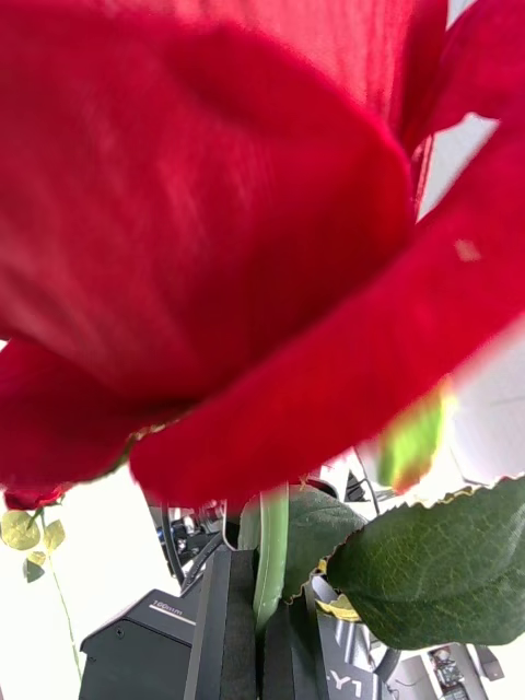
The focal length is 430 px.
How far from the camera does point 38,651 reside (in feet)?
1.702

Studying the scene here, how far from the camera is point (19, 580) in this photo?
0.528 metres

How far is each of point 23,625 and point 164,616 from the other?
0.490 meters

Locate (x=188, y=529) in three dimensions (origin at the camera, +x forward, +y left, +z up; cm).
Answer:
(108.3, 18.1, -45.6)

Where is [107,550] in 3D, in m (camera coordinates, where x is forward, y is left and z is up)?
(0.697, 0.249, -0.329)

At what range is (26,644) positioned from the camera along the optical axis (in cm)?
50.6

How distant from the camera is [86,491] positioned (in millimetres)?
707

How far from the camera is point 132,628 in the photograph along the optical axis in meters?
0.152

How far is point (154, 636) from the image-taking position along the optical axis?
0.150m

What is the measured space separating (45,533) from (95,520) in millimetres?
107

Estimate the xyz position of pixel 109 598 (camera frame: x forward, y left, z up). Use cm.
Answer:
(68.7, 24.3, -40.3)

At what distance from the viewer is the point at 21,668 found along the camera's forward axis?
0.486 meters

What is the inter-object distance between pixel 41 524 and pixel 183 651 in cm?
55.7

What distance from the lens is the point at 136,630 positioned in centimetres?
15.2

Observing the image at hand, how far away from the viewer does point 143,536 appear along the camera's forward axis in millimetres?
703
